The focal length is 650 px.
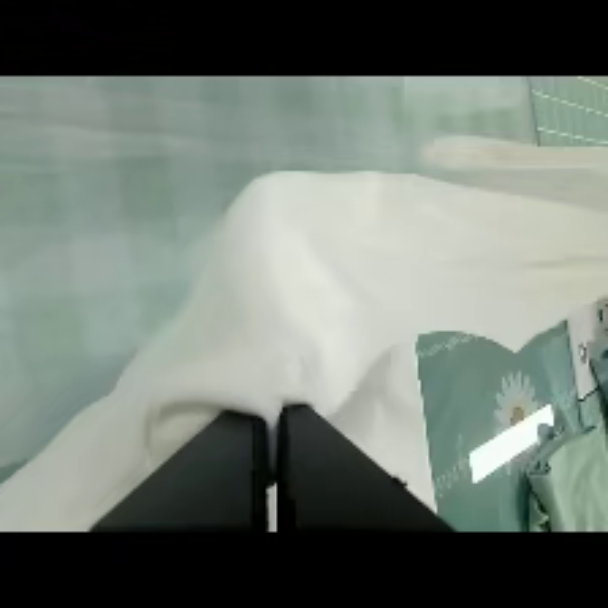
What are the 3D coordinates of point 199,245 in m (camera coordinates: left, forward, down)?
(0.054, 0.421, -0.045)

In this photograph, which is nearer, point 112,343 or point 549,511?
point 112,343

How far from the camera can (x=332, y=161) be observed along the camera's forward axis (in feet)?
1.72

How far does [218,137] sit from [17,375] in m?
0.21

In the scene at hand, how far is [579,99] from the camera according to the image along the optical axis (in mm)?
916

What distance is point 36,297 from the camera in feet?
1.12

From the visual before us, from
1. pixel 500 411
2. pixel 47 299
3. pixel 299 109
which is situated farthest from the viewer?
pixel 500 411

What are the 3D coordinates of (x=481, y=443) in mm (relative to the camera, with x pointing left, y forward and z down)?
(-198, 651, 129)

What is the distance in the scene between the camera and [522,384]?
0.73 m

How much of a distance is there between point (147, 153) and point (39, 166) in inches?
2.85

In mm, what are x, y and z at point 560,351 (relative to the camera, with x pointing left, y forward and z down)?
(-346, 813, 46)

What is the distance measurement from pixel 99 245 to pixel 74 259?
0.02 m

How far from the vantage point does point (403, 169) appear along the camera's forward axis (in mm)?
596

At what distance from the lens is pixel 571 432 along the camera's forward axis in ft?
2.65

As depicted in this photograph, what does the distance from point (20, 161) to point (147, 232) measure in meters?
0.08

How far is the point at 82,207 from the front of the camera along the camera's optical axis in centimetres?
36.5

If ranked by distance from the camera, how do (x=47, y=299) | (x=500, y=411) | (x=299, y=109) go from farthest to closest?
(x=500, y=411) → (x=299, y=109) → (x=47, y=299)

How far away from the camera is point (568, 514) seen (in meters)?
0.73

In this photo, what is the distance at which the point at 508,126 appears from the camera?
2.489 feet

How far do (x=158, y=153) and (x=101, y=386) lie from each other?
0.15m

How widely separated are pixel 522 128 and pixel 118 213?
1.906 feet

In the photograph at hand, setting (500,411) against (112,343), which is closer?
(112,343)

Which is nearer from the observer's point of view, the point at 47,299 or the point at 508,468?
the point at 47,299
